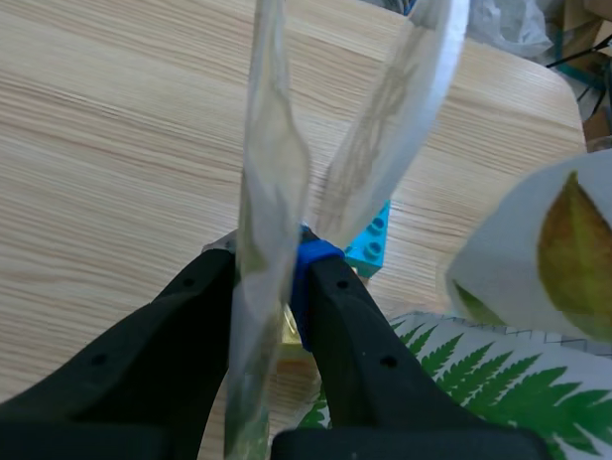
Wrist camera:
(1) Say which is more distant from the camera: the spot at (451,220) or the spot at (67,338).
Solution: the spot at (451,220)
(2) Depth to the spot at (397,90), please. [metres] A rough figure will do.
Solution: 0.15 m
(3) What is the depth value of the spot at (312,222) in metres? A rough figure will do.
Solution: 0.25 m
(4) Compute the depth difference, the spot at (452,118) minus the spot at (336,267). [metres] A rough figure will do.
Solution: 0.21 m
